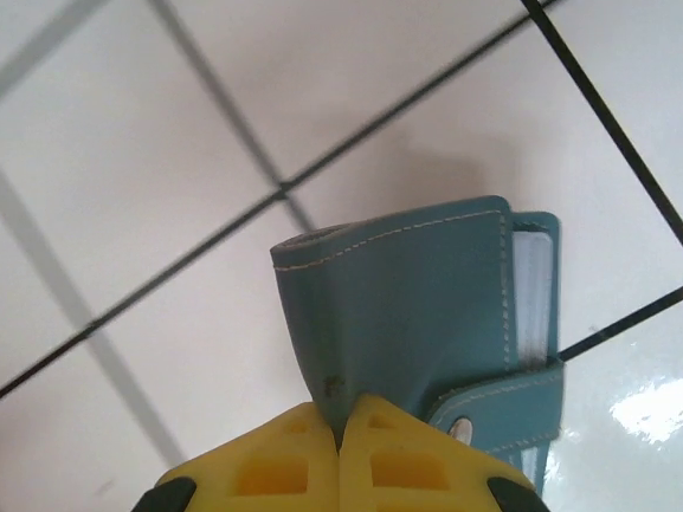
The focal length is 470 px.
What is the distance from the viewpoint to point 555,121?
15.1 cm

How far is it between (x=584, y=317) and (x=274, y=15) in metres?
0.147

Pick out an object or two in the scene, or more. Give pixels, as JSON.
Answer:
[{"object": "little teal wallet-type folder", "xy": [424, 311]}]

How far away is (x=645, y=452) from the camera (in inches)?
6.24

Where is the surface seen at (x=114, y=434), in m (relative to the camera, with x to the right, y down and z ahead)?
(-0.095, 0.075, 0.191)

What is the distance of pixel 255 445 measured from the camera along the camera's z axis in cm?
7.3

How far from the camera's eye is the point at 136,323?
183 mm

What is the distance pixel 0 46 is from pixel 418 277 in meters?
0.189

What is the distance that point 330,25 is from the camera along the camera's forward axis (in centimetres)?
15.8

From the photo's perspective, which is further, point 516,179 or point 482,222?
point 516,179

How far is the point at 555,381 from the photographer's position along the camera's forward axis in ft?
0.419

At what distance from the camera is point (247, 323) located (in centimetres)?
17.6

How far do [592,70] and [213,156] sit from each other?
129 mm

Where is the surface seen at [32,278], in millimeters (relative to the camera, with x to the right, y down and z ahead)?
(-128, 9, 188)

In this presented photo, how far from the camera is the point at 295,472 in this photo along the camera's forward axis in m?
0.070

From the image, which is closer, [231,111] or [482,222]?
[482,222]

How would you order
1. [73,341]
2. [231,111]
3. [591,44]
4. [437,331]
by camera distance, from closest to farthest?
[437,331] → [591,44] → [231,111] → [73,341]

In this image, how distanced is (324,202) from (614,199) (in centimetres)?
9.4
